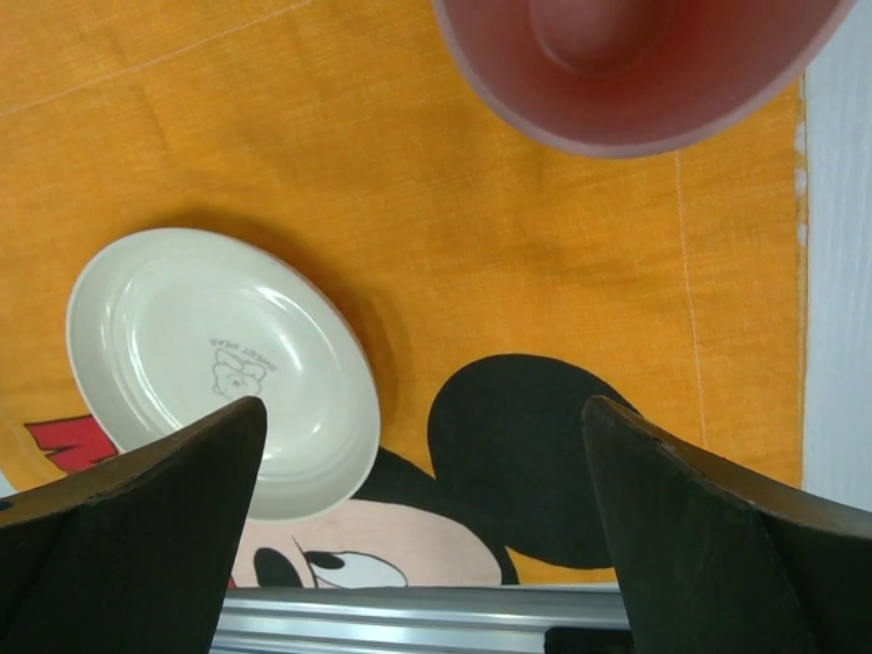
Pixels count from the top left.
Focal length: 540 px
In a straight line, how far is the plate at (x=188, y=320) from the fingertips, in meters? Just the number.
0.221
With 0.05 m more along my pointing direction, would I still be short of the orange cartoon-face fabric cloth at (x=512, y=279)?
yes
Work out how far left or right the pink cup is from the claw. Use meters.
right 0.071
